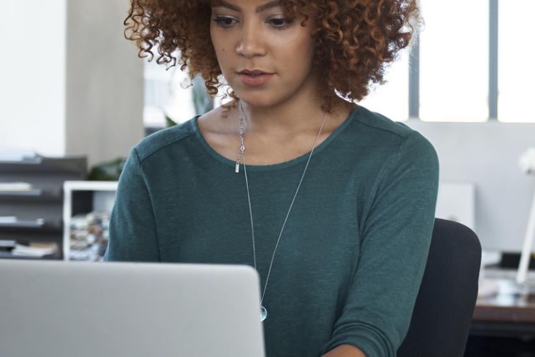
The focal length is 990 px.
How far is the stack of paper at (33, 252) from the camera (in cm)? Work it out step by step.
Edges: (11, 250), (54, 253)
Real size ~ 11.3 cm
Size in pixels = sqrt((54 - 11)**2 + (253 - 250)**2) = 43 px
Depth = focal length * real size / size in pixels = 990 * 11.3 / 43 = 260.2 cm
